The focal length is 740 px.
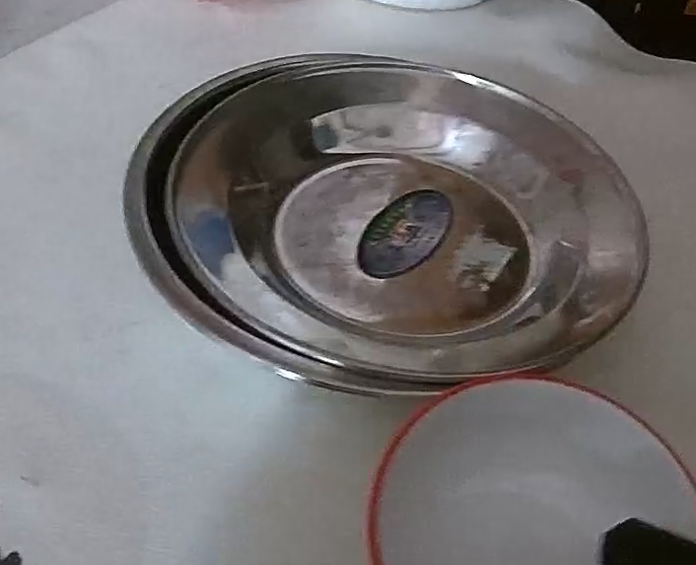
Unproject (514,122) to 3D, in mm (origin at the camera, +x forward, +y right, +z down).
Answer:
(278, 63, -63)

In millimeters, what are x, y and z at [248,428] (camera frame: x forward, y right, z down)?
(206, -28, 41)

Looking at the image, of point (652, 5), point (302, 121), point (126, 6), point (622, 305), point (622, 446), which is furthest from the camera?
point (652, 5)

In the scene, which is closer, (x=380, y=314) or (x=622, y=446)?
(x=622, y=446)

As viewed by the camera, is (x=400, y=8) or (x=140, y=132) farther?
(x=400, y=8)

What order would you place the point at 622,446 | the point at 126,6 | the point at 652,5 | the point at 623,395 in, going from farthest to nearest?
the point at 652,5
the point at 126,6
the point at 623,395
the point at 622,446

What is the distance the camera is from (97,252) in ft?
0.808

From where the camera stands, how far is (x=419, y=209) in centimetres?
26.4

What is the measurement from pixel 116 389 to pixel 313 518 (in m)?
0.070

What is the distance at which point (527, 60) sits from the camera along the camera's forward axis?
14.71 inches

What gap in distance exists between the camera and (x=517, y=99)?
0.281 m

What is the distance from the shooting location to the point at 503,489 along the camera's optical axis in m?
0.184

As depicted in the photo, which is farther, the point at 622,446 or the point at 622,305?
the point at 622,305

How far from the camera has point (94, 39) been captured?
34.5 centimetres

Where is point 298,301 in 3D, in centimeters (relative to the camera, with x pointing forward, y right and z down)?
(22.1, -1.5, 0.6)

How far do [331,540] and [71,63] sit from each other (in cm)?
25.9

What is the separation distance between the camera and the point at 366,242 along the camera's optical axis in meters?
0.251

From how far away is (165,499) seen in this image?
18.8cm

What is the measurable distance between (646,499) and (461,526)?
5.0 centimetres

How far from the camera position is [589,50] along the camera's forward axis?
0.392 meters

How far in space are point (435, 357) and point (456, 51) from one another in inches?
8.82

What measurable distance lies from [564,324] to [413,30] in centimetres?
22.6

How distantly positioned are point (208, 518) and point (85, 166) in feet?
0.516
